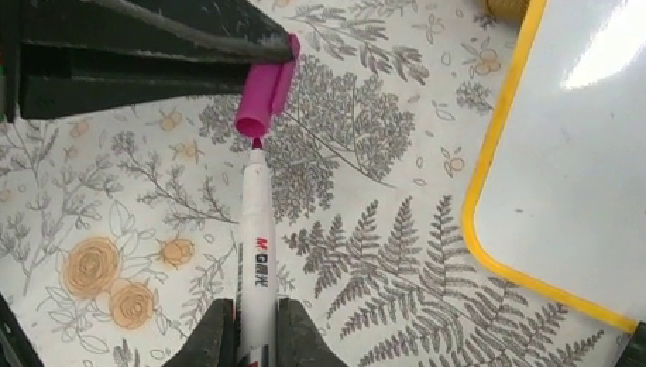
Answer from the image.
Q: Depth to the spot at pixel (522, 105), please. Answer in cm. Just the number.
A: 26
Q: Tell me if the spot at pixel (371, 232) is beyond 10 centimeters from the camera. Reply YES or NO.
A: YES
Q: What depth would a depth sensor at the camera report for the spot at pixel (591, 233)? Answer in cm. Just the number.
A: 25
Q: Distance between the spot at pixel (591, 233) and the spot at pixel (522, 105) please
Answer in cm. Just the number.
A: 6
